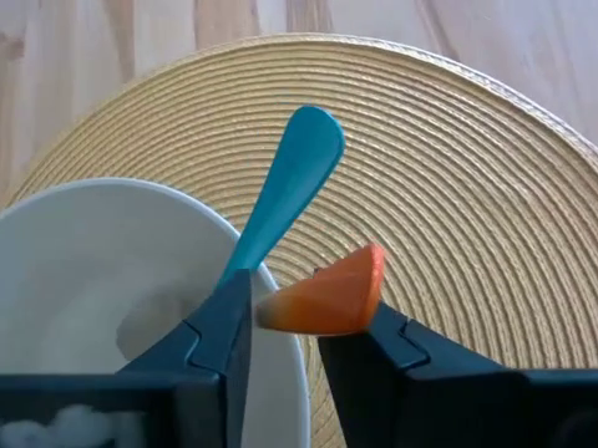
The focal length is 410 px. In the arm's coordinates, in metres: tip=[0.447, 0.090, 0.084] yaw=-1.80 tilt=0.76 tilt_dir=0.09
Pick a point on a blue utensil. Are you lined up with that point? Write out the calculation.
Blue utensil: pixel (284, 187)
Where the gripper would land, going straight down: (291, 290)
Gap right in the picture ≈ -0.001 m
Gap up in the picture ≈ 0.029 m
Picture right, in the arm's axes = (cos(yaw), sin(yaw)) = (cos(-1.80), sin(-1.80)) = (-0.227, -0.974)
Picture up, in the arm's axes = (-sin(yaw), cos(yaw)) = (0.974, -0.227)
Move = gap right × picture right + gap up × picture up = -0.001 × (-0.227, -0.974) + 0.029 × (0.974, -0.227) = (0.028, -0.006) m
Target = tip + move = (0.447, 0.090) + (0.028, -0.006) = (0.475, 0.084) m
Distance to move = √(0.028² + (-0.006)²) = 0.029 m
Lined up (within 0.02 m)? 0.029 ≥ 0.02, so no
